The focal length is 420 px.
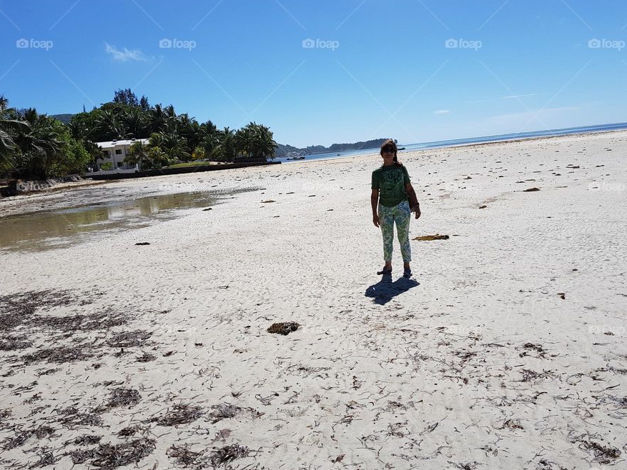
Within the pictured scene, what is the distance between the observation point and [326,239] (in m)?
9.50

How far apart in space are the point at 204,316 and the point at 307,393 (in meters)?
2.34

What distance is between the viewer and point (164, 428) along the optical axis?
3212mm

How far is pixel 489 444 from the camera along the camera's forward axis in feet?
9.20

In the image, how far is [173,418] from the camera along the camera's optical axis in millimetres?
3321

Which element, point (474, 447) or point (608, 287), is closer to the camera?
point (474, 447)

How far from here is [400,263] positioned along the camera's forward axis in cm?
711

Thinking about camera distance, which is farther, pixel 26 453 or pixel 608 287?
pixel 608 287

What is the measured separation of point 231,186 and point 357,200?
16114 mm

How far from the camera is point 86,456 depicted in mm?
2959

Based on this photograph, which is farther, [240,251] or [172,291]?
[240,251]

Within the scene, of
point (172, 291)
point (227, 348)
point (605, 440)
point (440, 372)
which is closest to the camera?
point (605, 440)

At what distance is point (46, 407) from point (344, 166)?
41878mm

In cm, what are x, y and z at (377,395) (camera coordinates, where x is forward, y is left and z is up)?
(345, -52, -132)

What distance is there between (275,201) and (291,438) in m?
15.2

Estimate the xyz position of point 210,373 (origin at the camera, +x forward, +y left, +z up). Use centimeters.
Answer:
(399, 99, -134)

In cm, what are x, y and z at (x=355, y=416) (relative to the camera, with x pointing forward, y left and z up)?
(321, -32, -139)

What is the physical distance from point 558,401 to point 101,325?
5.12 metres

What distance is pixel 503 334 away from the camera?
4.26 metres

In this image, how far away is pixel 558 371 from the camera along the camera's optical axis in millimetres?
3558

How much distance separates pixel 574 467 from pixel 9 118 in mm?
50052

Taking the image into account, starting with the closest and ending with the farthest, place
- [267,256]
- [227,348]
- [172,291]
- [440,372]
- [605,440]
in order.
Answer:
[605,440]
[440,372]
[227,348]
[172,291]
[267,256]

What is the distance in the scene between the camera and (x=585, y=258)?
641cm
